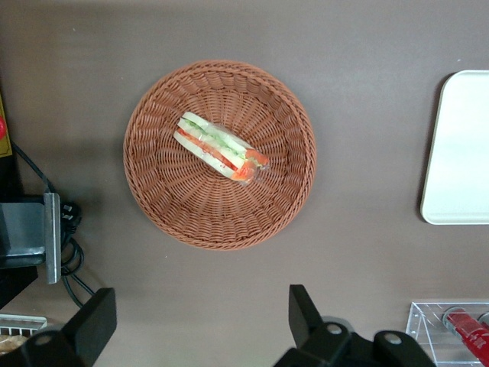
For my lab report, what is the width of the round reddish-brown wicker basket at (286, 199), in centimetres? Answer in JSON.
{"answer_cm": 29.6}
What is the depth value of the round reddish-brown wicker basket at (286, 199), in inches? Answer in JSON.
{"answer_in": 19.6}
